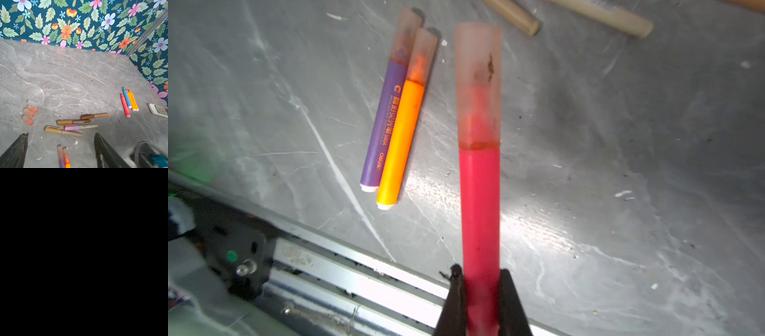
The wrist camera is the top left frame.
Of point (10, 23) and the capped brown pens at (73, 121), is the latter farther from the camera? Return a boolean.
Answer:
False
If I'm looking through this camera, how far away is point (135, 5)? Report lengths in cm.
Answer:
64.4 centimeters.
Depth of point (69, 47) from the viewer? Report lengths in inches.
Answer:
26.1 inches.
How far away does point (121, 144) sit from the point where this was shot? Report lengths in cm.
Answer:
40.1 centimeters.
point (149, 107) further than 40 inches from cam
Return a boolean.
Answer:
False
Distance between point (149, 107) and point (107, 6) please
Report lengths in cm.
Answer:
56.6 centimeters.
